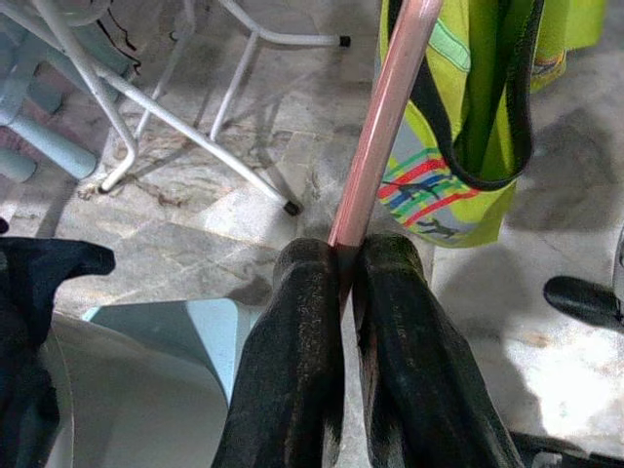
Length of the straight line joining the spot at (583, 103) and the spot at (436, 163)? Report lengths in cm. Approximately 82.7 centimeters.
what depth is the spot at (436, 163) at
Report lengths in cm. Maybe 22.7 centimeters.
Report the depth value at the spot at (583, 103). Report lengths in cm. 83.4 centimeters or so.
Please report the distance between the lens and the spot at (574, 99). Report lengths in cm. 84.4 centimeters.
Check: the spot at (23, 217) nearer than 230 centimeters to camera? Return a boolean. true
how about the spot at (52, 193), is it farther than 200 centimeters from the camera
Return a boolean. false
